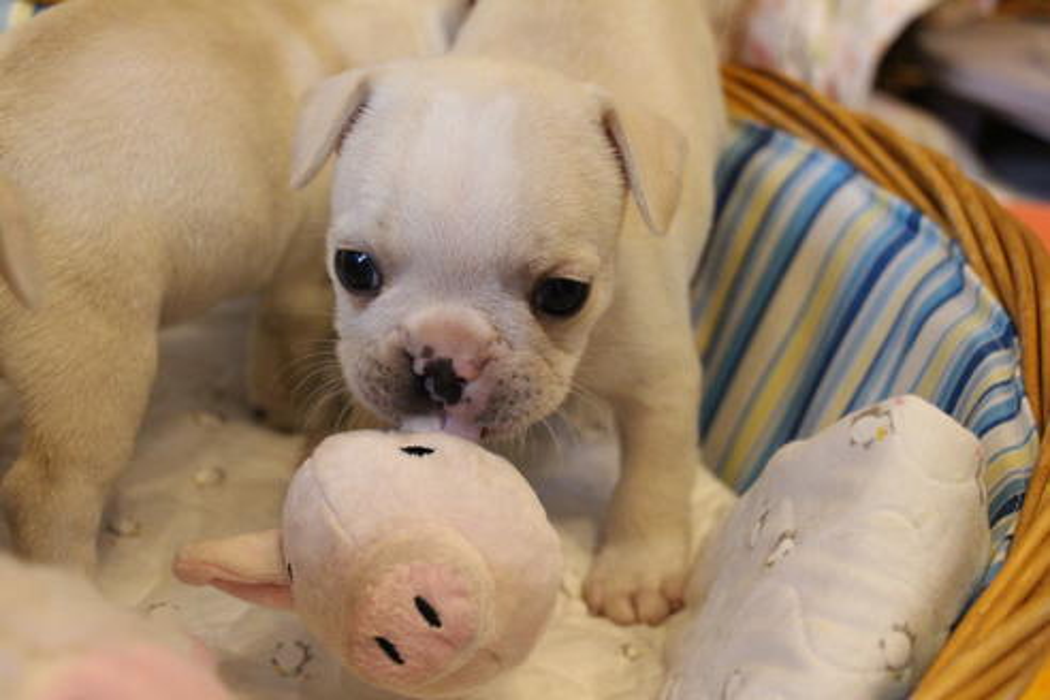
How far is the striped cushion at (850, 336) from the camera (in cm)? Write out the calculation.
Opposite edges: (693, 302), (1035, 421)
Actual size: about 11.9 cm
Apparent size = sqrt((1035 - 693)^2 + (421 - 302)^2) = 362 px
Focal length: about 1480 px
Depth = focal length * actual size / apparent size = 1480 * 11.9 / 362 = 48.7 cm
